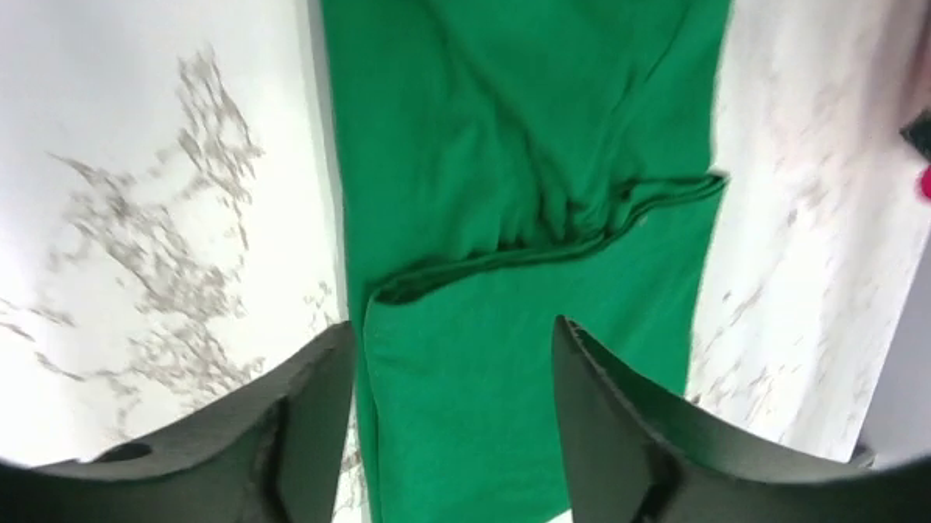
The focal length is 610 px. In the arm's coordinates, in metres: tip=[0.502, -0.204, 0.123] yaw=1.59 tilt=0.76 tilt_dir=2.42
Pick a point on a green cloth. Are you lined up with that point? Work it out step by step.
Green cloth: at (522, 27)
Where the gripper would land if lowered vertically: (304, 227)
Offset right in the picture ≈ 0.085 m
Offset up in the picture ≈ 0.071 m
Picture right, in the arm's axes = (cos(yaw), sin(yaw)) = (cos(1.59), sin(1.59)) = (-0.019, 1.000)
Picture up, in the arm's axes = (-sin(yaw), cos(yaw)) = (-1.000, -0.019)
Move = offset right × picture right + offset up × picture up = 0.085 × (-0.019, 1.000) + 0.071 × (-1.000, -0.019) = (-0.073, 0.084) m
Target = tip + move = (0.502, -0.204) + (-0.073, 0.084) = (0.429, -0.120) m
Length of the move = √((-0.073)² + 0.084²) = 0.111 m
Lined up (within 0.02 m)? 0.111 ≥ 0.02, so no
